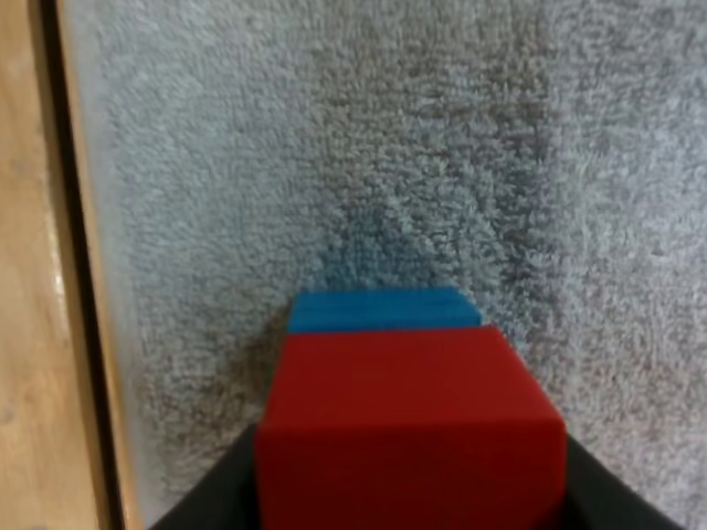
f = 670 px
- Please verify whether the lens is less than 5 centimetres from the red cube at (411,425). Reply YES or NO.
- NO
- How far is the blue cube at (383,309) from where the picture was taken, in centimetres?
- 13.9 centimetres
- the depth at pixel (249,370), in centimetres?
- 17.3 centimetres
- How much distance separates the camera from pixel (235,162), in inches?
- 6.5 inches
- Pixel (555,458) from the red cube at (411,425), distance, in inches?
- 0.7 inches
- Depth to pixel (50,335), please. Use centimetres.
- 17.0 centimetres
